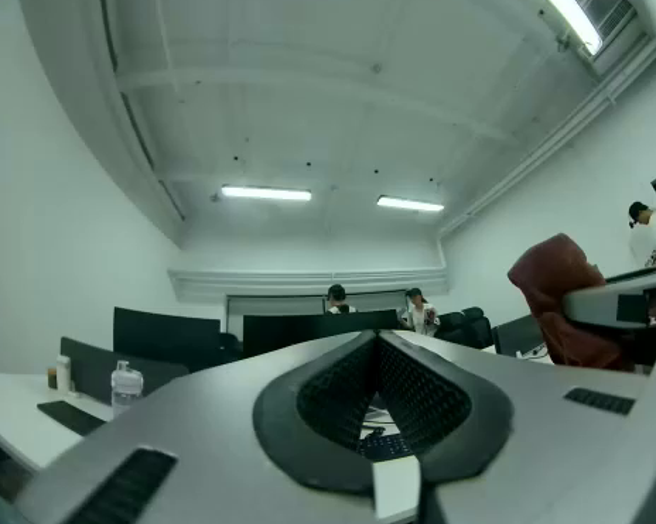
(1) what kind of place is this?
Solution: it looks like an office with white walls, desks and monitors.
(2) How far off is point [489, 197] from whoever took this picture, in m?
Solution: 2.7 m
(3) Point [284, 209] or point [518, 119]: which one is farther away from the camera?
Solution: Point [284, 209]
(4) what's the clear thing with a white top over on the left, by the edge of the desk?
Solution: it looks like a clear plastic bottle with a white cap.
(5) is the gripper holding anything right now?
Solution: no, there's nothing to be seen held in the gripper.
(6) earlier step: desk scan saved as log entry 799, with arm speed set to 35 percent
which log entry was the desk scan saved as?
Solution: log entry 799
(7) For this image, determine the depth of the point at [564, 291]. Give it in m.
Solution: 0.1 m
